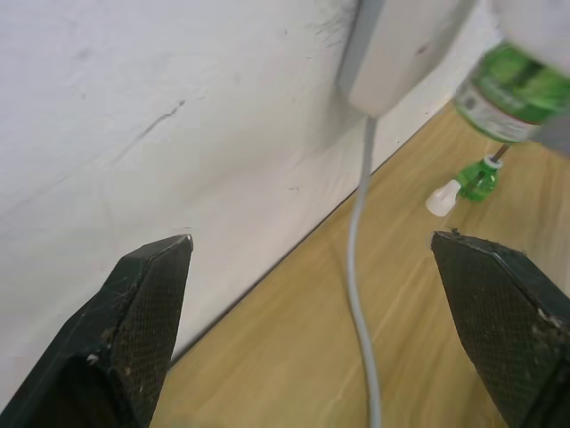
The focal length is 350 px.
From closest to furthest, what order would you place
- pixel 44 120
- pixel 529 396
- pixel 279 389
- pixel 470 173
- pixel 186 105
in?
pixel 529 396, pixel 44 120, pixel 186 105, pixel 279 389, pixel 470 173

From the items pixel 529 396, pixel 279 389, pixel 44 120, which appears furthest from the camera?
pixel 279 389

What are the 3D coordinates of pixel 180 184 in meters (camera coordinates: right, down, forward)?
(-0.045, -0.013, 0.152)

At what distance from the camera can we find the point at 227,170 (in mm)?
175

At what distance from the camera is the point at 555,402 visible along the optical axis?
59 mm

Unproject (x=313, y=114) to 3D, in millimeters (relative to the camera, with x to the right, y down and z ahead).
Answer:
(17, -56, 200)

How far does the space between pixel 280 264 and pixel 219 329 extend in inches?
3.22

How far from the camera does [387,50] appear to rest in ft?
0.486

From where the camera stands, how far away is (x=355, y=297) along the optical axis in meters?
0.317

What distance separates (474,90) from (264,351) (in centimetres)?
23.1

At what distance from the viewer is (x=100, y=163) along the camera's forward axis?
0.377 feet

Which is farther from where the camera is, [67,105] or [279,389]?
[279,389]

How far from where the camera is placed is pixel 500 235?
1.349ft

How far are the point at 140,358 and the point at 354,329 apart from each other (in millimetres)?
264

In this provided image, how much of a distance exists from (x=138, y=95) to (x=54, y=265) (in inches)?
2.64

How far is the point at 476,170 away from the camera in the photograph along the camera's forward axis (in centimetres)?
40.0

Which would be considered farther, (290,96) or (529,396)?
(290,96)

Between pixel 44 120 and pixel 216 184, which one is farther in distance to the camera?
pixel 216 184

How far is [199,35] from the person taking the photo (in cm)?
11.3

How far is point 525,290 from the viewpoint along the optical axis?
0.217 feet

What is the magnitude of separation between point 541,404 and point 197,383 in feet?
0.794

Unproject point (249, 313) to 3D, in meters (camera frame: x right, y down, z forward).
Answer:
(-0.028, 0.085, 0.298)

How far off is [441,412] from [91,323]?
0.300 m
